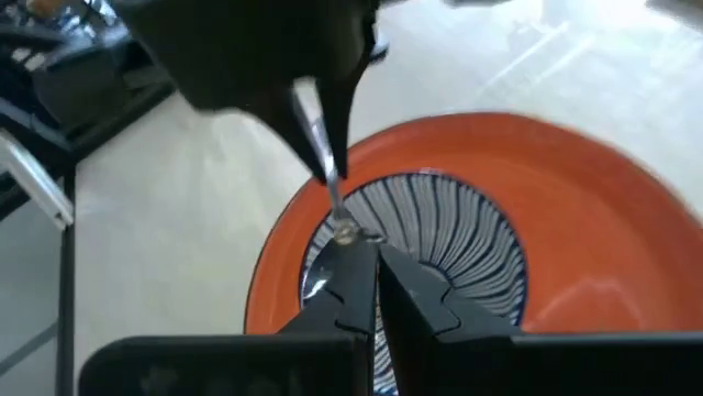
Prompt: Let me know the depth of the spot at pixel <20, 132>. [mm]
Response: 443 millimeters or so.

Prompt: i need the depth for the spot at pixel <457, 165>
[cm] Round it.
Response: Roughly 27 centimeters from the viewpoint.

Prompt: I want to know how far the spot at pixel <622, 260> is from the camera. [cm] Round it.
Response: About 20 centimeters.

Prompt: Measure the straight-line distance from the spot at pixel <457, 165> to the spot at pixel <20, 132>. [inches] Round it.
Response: About 21 inches apart.

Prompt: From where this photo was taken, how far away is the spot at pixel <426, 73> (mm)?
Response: 339 millimeters from the camera.

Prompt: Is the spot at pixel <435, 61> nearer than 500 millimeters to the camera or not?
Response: Yes.

